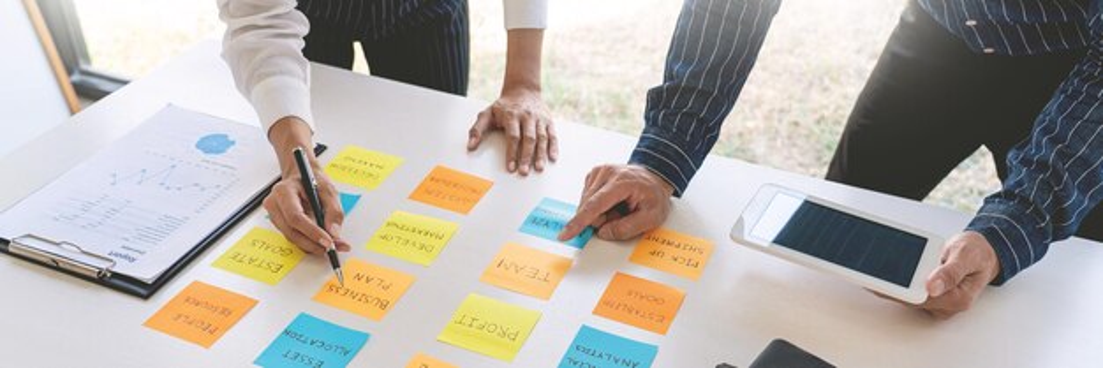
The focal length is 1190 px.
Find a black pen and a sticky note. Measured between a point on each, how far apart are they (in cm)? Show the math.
Black pen: at (318, 208), depth ≈ 115.6 cm
Sticky note: at (201, 314), depth ≈ 107.7 cm
Difference across the image ≈ 13.0 cm
Depth difference = 115.6 - 107.7 = 7.9 cm
Distance = √(difference across the image² + depth difference²) = √(13.0² + 7.9²) = 15.2 cm
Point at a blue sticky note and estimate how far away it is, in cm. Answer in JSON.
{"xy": [554, 222], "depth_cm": 118.6}
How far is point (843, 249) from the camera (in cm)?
109.4
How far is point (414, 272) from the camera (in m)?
1.123
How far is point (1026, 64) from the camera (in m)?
1.330
